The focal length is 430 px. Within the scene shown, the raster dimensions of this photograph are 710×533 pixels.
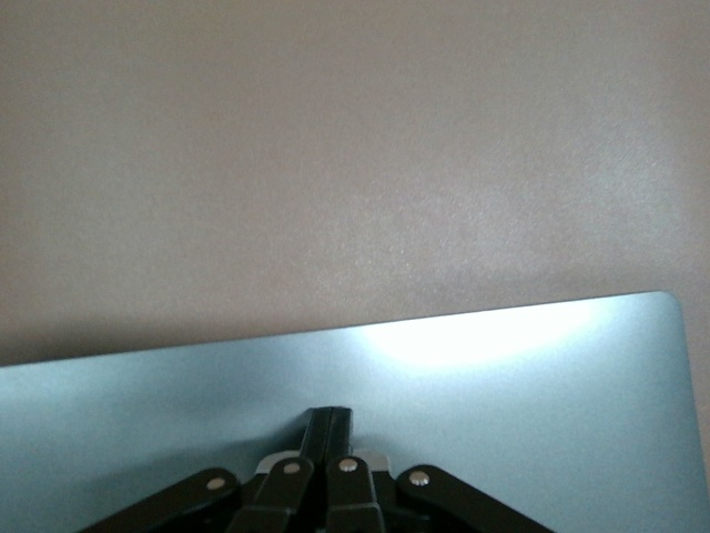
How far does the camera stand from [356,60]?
0.595ft

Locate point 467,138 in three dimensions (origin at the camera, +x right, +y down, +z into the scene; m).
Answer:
(0.047, -0.057, 0.186)

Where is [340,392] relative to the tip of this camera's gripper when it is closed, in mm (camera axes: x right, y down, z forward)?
(3, -15, 2)

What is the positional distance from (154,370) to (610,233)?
19.9 cm

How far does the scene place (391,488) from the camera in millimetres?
115

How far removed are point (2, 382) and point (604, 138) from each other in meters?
0.261

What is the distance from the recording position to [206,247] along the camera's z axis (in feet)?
0.549

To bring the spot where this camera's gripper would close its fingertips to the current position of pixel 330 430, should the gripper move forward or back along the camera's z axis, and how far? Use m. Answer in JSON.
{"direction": "back", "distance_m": 0.022}

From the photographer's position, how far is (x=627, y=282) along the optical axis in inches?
7.52

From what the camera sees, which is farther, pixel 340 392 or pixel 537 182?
pixel 537 182

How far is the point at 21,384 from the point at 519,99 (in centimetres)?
22.7

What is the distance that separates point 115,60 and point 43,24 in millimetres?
29

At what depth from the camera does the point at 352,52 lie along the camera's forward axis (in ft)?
0.595

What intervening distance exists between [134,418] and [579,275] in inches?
7.43

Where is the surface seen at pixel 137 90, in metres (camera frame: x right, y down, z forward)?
(-0.087, -0.071, 0.168)

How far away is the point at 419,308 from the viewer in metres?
0.177

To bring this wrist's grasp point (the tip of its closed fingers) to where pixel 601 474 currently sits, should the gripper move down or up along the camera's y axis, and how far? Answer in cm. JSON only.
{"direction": "down", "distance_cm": 2.3}

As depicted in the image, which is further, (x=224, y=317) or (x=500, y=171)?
(x=500, y=171)

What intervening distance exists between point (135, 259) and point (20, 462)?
80 mm

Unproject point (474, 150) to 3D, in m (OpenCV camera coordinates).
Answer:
(0.050, -0.052, 0.186)

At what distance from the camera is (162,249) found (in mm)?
165

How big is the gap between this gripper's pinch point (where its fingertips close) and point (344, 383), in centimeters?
1.9

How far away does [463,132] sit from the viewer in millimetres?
185

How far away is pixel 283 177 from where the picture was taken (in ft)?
0.569

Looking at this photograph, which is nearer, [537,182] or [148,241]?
[148,241]
